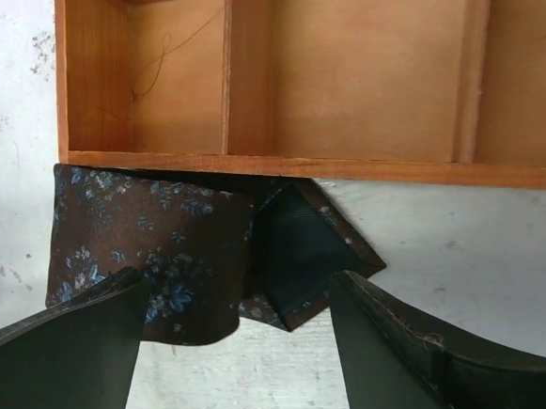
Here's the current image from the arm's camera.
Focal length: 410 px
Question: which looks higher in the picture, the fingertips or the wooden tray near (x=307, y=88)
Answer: The wooden tray near (x=307, y=88).

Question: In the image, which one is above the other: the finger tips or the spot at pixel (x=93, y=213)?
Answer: The spot at pixel (x=93, y=213).

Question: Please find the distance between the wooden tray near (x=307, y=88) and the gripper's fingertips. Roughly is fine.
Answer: 92 millimetres.

